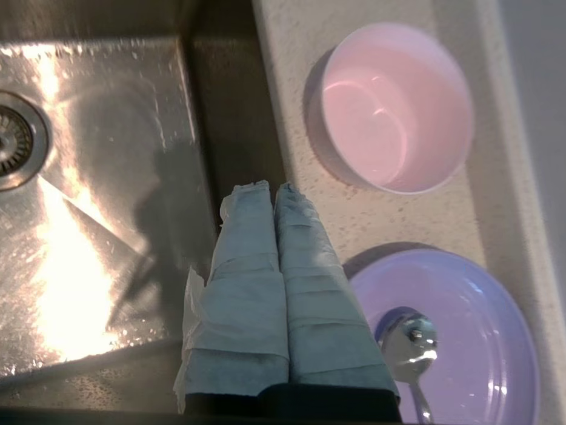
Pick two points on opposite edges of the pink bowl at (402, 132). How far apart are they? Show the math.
True size ≈ 12.4 cm
Edge pixels: (372, 24), (420, 192)
Apparent size = √((420 - 372)² + (192 - 24)²) = 175 px
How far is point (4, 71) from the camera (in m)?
0.454
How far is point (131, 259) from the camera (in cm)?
47.0
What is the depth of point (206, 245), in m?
0.492
